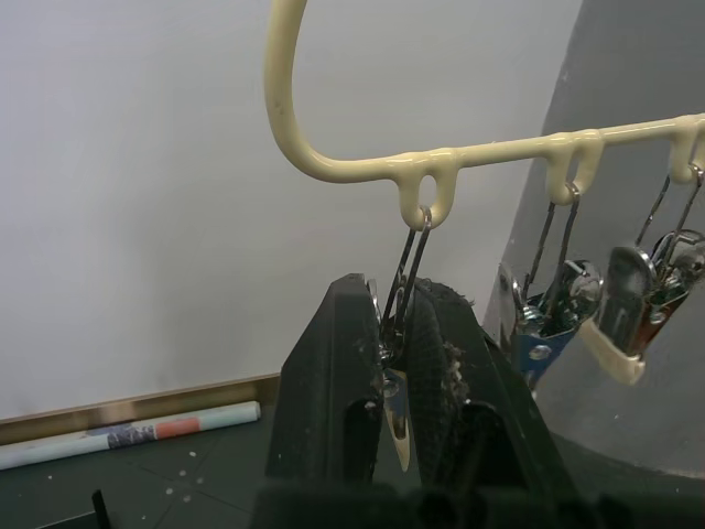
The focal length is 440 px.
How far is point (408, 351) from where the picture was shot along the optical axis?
89mm

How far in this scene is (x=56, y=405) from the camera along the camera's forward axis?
2.920 ft

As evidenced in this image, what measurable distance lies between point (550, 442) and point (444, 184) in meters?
0.048

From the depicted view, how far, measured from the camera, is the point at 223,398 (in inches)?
39.76

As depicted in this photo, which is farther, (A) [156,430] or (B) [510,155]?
(A) [156,430]

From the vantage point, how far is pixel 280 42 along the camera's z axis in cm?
6.8

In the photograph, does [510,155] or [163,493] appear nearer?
[510,155]

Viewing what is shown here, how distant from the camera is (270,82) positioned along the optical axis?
3.15 inches

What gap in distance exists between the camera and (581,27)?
31.18 inches

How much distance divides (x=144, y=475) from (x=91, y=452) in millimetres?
139

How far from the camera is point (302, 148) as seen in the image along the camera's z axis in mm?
78

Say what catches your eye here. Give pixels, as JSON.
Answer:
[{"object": "end clip", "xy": [399, 387]}]

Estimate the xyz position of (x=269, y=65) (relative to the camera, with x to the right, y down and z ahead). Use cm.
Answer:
(-1.4, -3.6, 7.8)

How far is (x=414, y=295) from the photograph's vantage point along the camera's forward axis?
0.299 ft

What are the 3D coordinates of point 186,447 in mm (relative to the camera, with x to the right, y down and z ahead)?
(-356, 407, 947)

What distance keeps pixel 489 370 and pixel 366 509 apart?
31 millimetres

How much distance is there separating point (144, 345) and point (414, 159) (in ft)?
3.056

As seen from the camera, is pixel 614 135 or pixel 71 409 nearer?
pixel 614 135
